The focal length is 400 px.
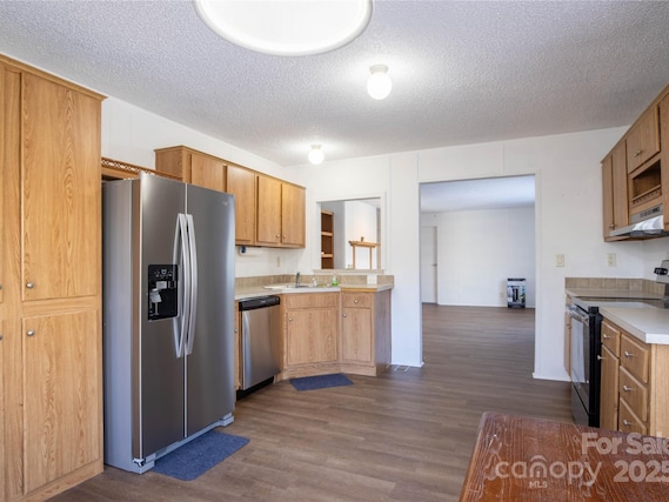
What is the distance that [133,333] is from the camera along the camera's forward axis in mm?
2211

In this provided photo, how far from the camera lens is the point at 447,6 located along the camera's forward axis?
190cm

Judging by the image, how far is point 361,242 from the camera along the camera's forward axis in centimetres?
634

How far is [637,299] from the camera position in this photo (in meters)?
2.81

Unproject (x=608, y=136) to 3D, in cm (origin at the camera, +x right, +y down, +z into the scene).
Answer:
(252, -105, 372)

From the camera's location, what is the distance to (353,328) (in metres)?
4.09

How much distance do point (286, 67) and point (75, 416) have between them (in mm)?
2312

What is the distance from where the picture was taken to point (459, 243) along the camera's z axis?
9.79 metres

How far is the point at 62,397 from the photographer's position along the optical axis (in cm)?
201

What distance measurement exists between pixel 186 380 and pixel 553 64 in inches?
118

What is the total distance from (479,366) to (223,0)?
4.12 metres

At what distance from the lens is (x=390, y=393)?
3534 mm

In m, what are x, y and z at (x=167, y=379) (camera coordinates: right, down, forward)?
(-1.00, 0.76, 2.36)

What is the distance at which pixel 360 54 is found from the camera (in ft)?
7.67

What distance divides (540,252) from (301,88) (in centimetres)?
279

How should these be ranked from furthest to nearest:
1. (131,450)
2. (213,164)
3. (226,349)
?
(213,164) → (226,349) → (131,450)

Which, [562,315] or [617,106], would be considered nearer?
[617,106]

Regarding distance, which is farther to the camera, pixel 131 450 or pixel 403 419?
pixel 403 419

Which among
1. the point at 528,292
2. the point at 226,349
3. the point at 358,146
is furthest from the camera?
the point at 528,292

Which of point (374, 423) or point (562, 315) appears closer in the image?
point (374, 423)

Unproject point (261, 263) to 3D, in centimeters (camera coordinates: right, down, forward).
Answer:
(-84, 15, 456)

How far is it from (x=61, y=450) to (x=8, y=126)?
1612 mm

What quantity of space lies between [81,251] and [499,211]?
9.07 m
